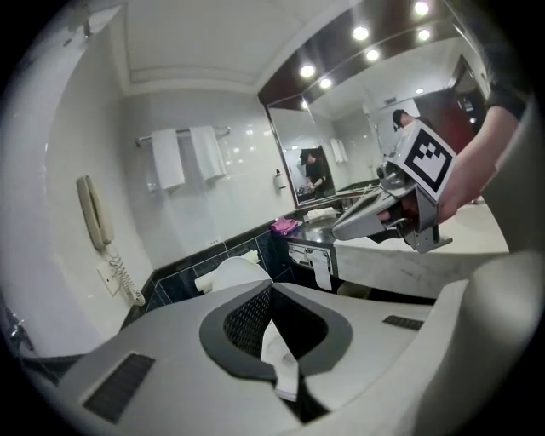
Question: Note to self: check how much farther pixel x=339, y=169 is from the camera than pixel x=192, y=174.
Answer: 1042 mm

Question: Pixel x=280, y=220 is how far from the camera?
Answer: 1021 mm

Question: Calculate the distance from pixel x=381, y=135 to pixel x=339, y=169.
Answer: 1046 mm

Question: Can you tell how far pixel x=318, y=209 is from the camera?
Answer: 1103 mm

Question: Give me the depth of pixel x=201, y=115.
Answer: 702 mm

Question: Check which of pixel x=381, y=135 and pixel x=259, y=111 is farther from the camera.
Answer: Pixel x=381, y=135

